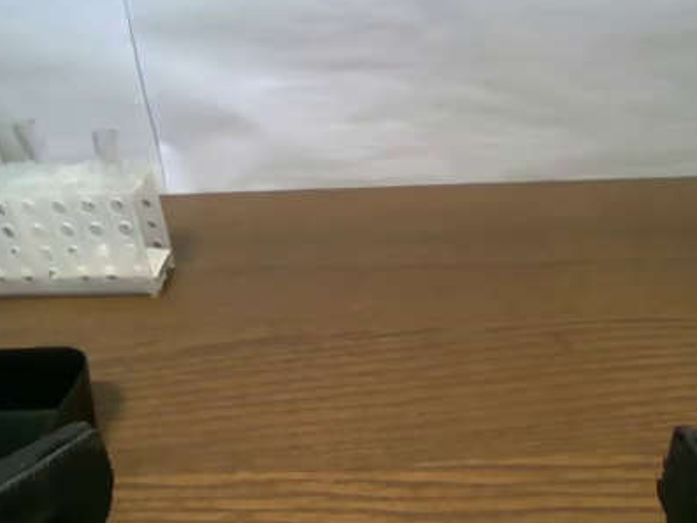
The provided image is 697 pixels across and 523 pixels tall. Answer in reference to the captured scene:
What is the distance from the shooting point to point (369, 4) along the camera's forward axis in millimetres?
542

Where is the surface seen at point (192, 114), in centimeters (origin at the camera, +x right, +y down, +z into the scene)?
(-15.7, -14.8, 59.7)

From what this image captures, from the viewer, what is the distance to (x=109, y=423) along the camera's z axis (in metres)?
0.342

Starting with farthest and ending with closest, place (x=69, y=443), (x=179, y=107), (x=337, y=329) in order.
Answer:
(x=179, y=107), (x=337, y=329), (x=69, y=443)

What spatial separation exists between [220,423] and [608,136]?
1.631 ft

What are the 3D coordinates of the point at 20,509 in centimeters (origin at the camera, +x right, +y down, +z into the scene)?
(-4.4, 3.3, 7.7)

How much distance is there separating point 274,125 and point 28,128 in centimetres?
24.9

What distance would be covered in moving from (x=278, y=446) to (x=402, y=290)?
0.176m

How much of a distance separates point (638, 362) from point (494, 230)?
201 mm

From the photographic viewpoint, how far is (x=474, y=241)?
51.6cm

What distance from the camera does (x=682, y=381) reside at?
34.4cm

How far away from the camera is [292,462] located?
31.0cm

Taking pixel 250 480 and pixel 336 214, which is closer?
pixel 250 480

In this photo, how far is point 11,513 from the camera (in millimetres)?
75

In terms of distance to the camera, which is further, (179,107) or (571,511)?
(179,107)

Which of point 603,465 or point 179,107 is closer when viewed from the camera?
point 603,465

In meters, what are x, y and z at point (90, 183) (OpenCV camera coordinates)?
(-0.189, -0.057, 0.436)

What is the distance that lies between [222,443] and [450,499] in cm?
13.1

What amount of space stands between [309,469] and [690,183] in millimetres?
537

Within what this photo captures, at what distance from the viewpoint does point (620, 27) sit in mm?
547

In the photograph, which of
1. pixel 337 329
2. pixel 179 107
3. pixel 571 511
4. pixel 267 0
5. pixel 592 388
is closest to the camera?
pixel 571 511

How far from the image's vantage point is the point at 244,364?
384 millimetres

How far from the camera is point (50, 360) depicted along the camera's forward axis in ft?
1.097
